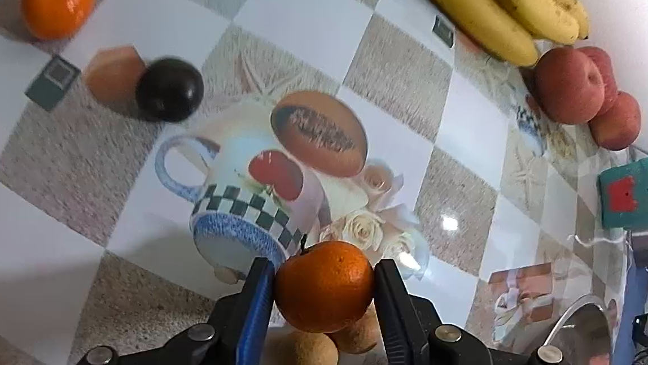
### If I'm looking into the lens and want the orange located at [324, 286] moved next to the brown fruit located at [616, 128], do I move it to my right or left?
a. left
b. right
a

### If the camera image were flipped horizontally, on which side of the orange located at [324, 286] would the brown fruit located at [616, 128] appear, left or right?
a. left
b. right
a

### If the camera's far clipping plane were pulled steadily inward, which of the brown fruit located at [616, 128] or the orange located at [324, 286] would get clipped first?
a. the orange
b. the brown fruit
b

